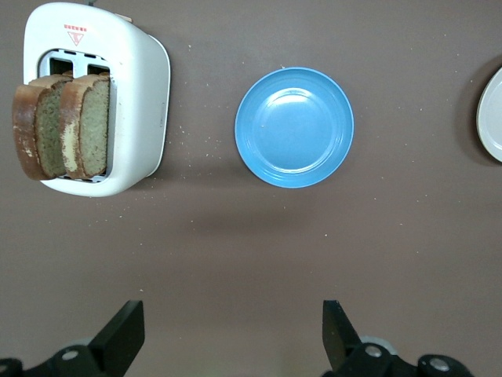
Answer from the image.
Query: Which of these two is farther away from the gripper's fingertips: the bread slice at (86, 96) or the white toaster?
Result: the white toaster
Query: hey, in this photo is the blue plate at (295, 118) on the left or right side of the white toaster?
Result: right
Query: Toward the white toaster, does the blue plate at (295, 118) need to move up or down in the image?
Result: up
Query: To get to the white toaster, which way along the depth axis does the blue plate at (295, 118) move, closer to the camera or farther from it?
Result: closer
